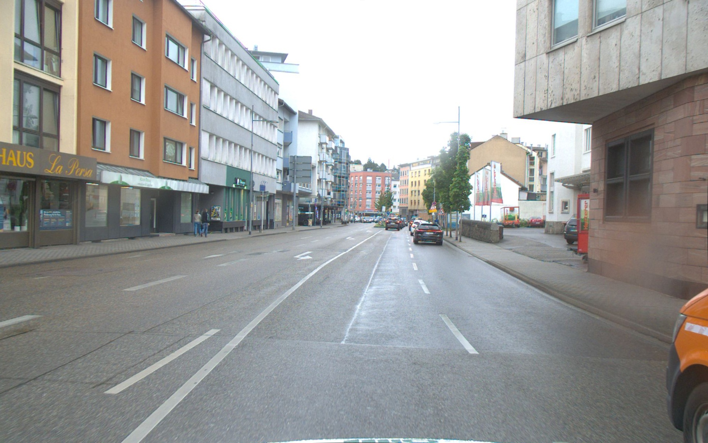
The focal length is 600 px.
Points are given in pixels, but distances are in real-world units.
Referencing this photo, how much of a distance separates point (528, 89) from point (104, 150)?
19.8 metres

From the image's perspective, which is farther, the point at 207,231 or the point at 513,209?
the point at 513,209

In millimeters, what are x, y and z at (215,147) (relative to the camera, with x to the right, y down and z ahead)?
(-10493, -4844, 43309)

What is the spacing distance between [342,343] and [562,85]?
37.5 ft

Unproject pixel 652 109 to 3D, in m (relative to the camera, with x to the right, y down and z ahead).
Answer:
(7.14, -2.51, 14.51)

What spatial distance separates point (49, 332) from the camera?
25.6 ft

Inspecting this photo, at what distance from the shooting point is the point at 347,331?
8.47 metres

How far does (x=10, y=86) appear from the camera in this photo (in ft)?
67.4

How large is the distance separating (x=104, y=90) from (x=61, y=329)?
861 inches

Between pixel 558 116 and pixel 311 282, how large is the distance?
9112mm

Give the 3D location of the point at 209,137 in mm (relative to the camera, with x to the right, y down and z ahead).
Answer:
(-10827, -5499, 42838)

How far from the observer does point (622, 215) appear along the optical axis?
16.8 metres

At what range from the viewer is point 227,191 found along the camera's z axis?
47.7 meters

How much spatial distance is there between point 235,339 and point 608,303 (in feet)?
25.5

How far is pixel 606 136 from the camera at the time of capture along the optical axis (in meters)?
17.8

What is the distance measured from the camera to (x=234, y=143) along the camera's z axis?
4786 cm

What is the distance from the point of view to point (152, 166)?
32475mm

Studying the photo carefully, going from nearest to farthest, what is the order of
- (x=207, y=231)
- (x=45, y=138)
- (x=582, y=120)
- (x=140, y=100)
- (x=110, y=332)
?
1. (x=110, y=332)
2. (x=582, y=120)
3. (x=45, y=138)
4. (x=140, y=100)
5. (x=207, y=231)

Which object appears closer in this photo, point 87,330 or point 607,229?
point 87,330

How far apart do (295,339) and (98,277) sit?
898 cm

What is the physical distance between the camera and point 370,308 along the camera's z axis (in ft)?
35.2

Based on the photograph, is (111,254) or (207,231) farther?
(207,231)

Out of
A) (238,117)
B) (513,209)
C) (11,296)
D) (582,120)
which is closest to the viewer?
(11,296)
